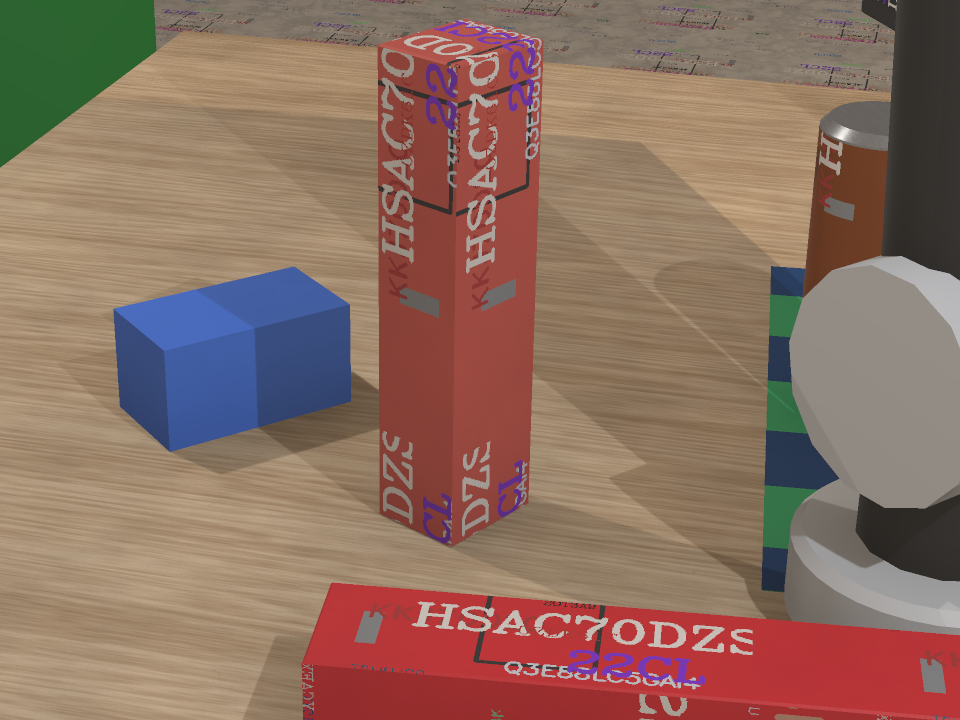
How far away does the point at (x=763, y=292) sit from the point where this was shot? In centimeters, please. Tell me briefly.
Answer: Somewhere near 98.4 centimetres.
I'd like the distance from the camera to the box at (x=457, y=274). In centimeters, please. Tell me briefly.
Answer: Roughly 70.8 centimetres from the viewpoint.
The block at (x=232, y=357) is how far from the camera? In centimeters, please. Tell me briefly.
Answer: The block at (x=232, y=357) sits about 82.3 centimetres away.
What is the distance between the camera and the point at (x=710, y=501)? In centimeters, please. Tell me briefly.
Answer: The depth is 79.4 centimetres.
